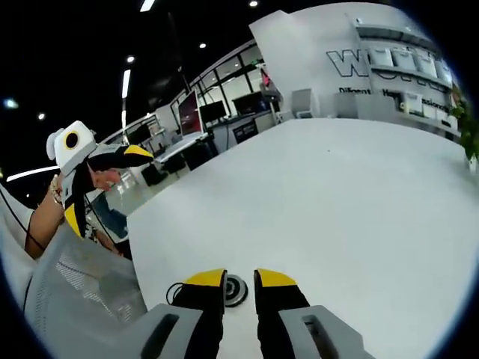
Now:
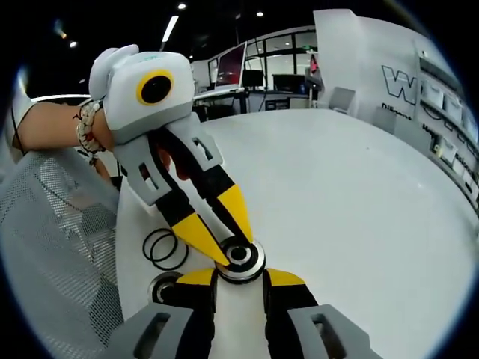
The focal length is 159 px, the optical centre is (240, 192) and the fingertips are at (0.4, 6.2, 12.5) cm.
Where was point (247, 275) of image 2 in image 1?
[236, 299]
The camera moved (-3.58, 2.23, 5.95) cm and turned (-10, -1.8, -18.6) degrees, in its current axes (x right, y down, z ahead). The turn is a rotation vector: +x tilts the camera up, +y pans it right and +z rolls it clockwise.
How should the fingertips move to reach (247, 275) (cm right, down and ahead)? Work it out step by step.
Match in image 1: (236, 299)
Lens distortion: too large to triangulate
Estimated depth ~ 10.8 cm
Right of the camera ~ 0.5 cm
Down from the camera ~ 6.2 cm
Offset = (right, down, depth) - fingertips = (0.5, 6.2, 10.8) - (0.4, 6.2, 12.5) = (0.1, 0.0, -1.7) cm
Between the fingers? yes
